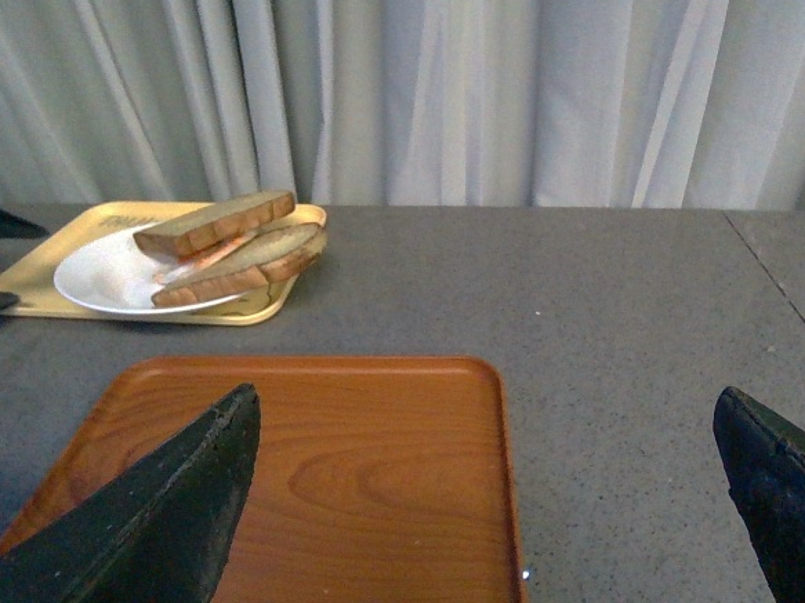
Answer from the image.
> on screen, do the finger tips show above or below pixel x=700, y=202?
below
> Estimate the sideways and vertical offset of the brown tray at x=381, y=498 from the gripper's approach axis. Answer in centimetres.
4.7 centimetres left, 22.7 centimetres down
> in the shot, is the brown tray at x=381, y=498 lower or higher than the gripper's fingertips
lower
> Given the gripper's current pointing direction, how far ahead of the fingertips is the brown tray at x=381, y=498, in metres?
0.156 metres
